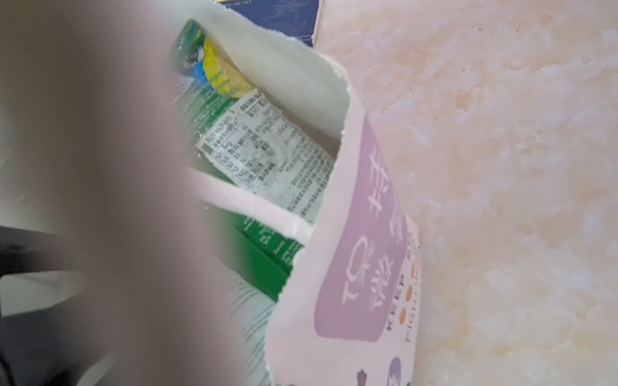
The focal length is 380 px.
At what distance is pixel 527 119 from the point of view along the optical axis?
1.219 ft

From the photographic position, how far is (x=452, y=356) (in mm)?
315

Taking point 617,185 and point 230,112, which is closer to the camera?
point 230,112

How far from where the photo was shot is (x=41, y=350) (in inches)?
3.31

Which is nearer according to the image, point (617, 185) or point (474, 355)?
point (474, 355)

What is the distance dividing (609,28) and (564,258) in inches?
8.55

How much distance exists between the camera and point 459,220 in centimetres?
35.4

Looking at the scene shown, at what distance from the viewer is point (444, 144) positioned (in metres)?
0.385

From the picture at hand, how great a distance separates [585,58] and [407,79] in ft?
0.513

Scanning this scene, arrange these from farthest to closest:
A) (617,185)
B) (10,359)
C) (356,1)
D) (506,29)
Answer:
(356,1) > (506,29) > (617,185) > (10,359)

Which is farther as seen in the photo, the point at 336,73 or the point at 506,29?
the point at 506,29

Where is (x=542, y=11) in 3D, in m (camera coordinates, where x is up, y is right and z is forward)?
(0.172, 0.233, 0.410)

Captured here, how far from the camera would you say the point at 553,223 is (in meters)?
0.333

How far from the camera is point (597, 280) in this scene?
310mm

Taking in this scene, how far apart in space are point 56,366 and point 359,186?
0.095m

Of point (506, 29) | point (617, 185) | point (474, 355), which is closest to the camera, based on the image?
point (474, 355)

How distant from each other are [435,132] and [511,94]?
7.6 cm

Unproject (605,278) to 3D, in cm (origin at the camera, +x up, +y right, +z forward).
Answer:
(-6.1, 22.1, 30.9)

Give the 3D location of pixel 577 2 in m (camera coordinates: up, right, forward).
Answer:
(0.176, 0.263, 0.404)

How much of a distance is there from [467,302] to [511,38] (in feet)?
0.845

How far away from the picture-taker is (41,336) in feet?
0.287

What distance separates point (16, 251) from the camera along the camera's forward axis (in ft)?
0.382

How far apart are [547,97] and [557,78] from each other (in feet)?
0.073
